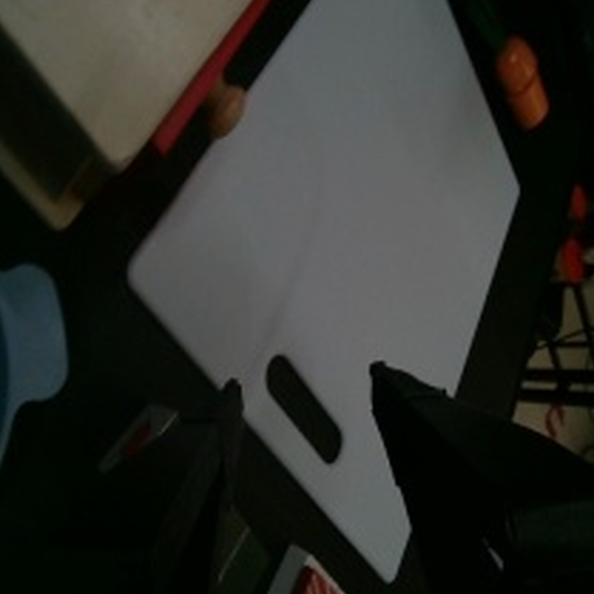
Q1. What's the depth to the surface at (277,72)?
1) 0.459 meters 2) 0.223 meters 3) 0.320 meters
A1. 3

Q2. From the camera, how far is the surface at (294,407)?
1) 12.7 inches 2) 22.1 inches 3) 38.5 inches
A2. 1

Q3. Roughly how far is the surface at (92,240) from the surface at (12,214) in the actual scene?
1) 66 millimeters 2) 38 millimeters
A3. 2

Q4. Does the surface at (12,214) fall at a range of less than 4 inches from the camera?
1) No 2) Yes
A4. 1

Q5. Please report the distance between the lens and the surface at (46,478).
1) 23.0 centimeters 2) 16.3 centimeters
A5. 1

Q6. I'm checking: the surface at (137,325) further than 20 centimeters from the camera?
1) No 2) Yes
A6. 2

